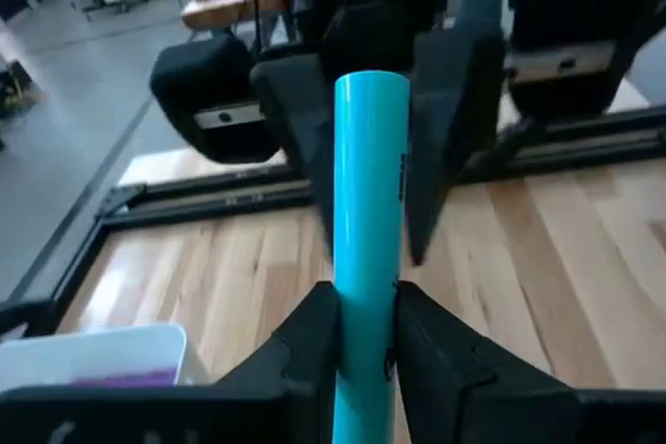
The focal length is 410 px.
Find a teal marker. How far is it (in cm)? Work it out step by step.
Location: (371, 109)
Edge pixels: (334, 265), (398, 265)
Span in the image = 398 - 334 = 64 px
Real span ≈ 1.4 cm
Distance from the camera = focal length × real span / span in the image = 410 × 1.4 / 64 = 9.0 cm
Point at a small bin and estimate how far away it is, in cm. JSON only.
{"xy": [130, 356], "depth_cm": 36.1}
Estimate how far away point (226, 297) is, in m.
0.444
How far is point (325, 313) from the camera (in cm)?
8.5
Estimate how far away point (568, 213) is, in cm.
42.3
